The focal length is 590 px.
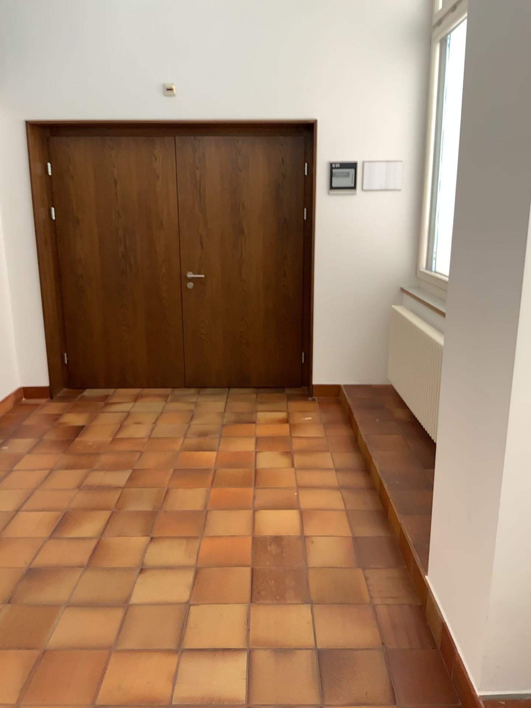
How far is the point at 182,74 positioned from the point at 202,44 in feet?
0.85

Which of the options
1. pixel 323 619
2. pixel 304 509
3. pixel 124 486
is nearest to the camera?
pixel 323 619

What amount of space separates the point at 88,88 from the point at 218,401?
2.60m

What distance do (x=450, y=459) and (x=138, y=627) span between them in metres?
1.34

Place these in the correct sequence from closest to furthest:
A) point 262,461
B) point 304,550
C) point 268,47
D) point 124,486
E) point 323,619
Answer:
point 323,619 < point 304,550 < point 124,486 < point 262,461 < point 268,47

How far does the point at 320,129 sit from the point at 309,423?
2217mm

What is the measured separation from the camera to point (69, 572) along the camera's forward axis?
2621 millimetres

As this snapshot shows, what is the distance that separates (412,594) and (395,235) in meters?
2.98

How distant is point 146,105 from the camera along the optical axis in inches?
176

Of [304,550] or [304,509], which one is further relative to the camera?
[304,509]

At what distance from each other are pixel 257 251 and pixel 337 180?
2.90 ft

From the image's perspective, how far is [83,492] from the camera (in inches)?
132

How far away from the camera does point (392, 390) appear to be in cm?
470

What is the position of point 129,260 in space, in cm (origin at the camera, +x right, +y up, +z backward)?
(-113, 73, -500)

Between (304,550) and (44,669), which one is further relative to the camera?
(304,550)

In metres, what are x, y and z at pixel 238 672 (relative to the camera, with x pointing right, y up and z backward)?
(-0.09, -1.14, -2.08)

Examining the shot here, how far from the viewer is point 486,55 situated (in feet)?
5.43

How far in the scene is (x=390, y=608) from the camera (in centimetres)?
239

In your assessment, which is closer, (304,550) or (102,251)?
(304,550)

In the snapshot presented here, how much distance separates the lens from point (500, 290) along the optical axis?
5.69ft

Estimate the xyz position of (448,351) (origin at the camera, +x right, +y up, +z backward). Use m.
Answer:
(0.59, -0.02, -1.92)

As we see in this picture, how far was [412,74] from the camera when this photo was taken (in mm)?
4438

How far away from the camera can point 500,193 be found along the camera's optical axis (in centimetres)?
172
